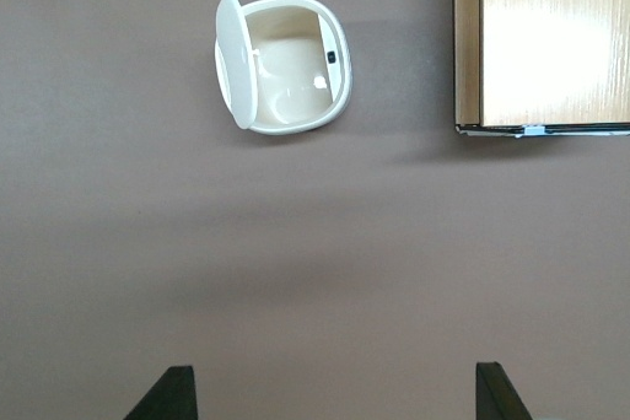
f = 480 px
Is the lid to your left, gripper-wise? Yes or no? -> yes
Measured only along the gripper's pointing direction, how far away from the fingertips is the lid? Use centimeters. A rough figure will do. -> 31
